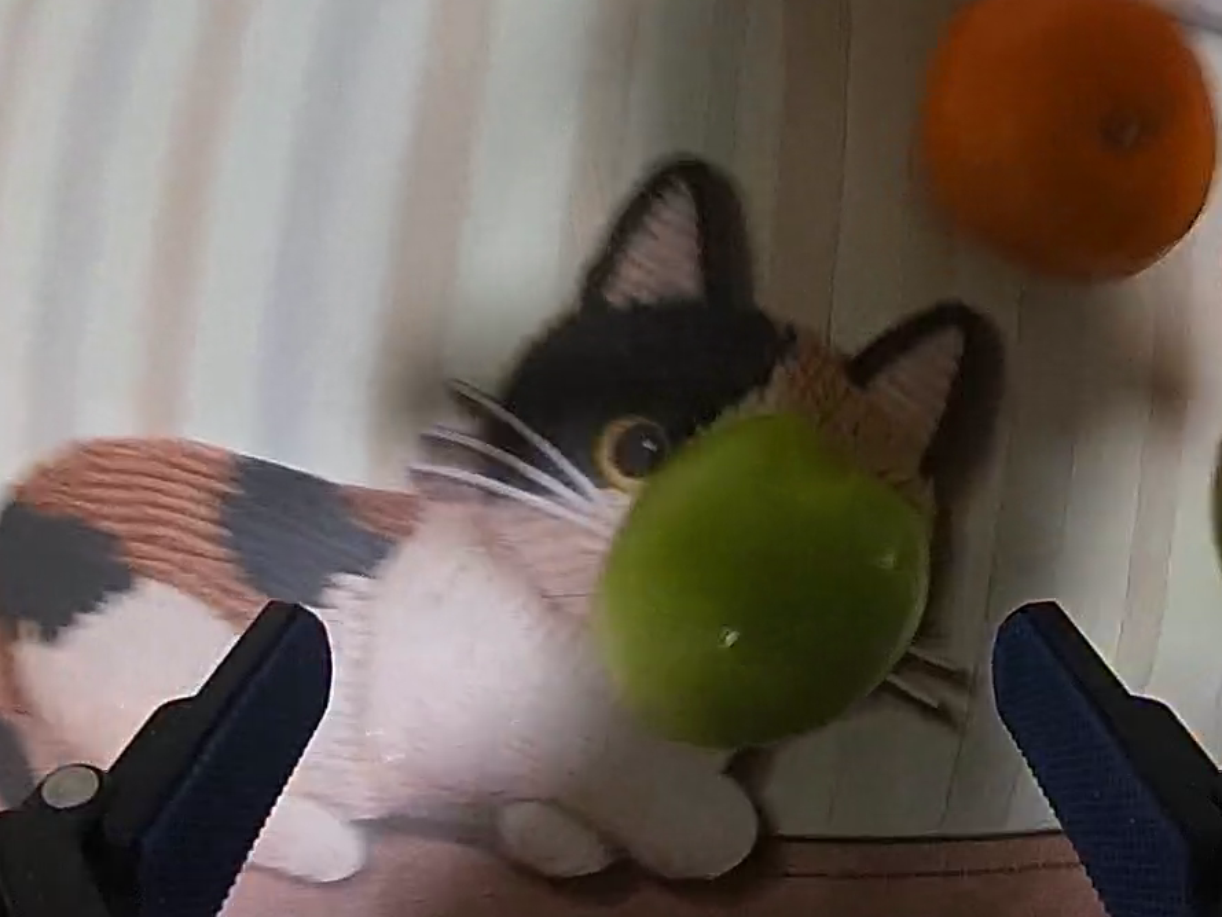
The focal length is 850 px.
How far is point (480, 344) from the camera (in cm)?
17.5
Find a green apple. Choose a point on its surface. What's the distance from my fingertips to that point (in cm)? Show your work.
Where the fingertips would meet: pixel (656, 585), depth ≈ 13.1 cm
Green apple: pixel (764, 579), depth ≈ 12.6 cm
Ahead = object depth - fingertip depth = 12.6 - 13.1 = -0.5 cm
Right of the fingertips ≈ 1.7 cm
Down from the fingertips ≈ -0.2 cm
Straight-line distance = √(ahead² + right² + down²) = √((-0.5)² + 1.7² + (-0.2)²) = 1.8 cm
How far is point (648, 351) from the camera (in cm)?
17.5
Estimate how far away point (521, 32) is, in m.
0.177
